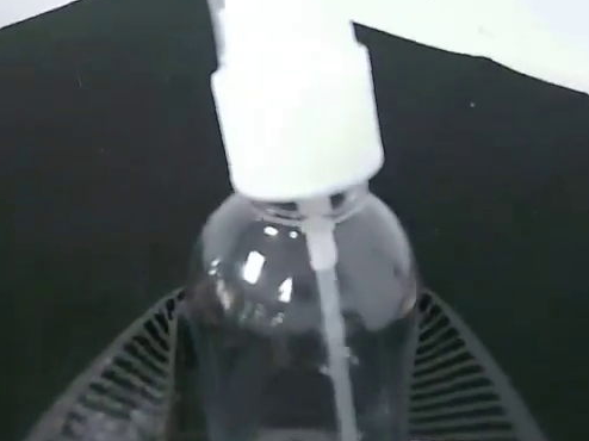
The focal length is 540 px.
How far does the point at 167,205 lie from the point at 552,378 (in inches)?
5.98

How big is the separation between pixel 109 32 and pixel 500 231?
0.253m

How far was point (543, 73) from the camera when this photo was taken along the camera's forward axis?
322mm

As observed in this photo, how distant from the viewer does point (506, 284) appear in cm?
19.0

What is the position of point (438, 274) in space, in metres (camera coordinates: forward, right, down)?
(0.194, 0.051, 0.019)

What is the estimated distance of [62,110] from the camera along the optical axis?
0.900ft

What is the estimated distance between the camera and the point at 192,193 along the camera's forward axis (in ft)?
0.743

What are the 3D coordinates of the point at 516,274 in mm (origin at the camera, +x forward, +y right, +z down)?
(193, 79, 19)

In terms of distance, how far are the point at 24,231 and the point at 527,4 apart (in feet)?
0.941

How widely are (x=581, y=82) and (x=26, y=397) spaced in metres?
0.316

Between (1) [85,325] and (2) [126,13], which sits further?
(2) [126,13]

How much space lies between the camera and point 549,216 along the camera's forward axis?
216mm

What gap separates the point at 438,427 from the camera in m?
0.090

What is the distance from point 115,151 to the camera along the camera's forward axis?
24.9cm

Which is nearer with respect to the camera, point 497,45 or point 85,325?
point 85,325

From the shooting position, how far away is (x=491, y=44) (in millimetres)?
331

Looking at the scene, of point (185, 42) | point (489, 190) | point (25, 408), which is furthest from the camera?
point (185, 42)

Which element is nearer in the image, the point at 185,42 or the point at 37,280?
the point at 37,280

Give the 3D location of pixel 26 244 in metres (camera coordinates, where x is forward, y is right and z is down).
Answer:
(0.211, -0.104, 0.009)

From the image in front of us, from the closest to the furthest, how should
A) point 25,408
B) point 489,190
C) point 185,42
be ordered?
point 25,408 → point 489,190 → point 185,42

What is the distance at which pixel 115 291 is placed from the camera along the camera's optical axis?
7.58 inches

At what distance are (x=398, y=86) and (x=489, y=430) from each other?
0.739 feet

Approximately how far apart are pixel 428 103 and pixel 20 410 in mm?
220
